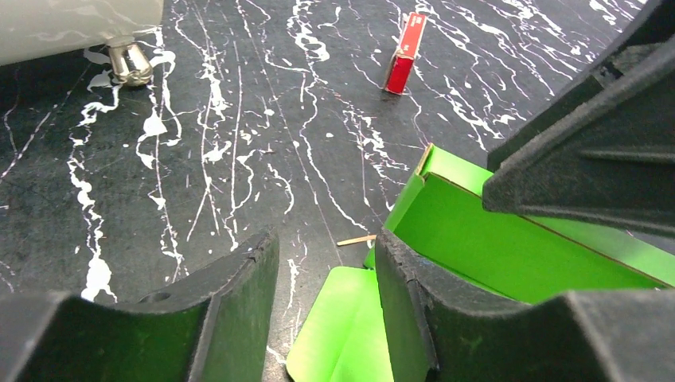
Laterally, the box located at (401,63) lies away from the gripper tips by 58 millimeters to the right.
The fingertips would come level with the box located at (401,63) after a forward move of 170 millimeters.
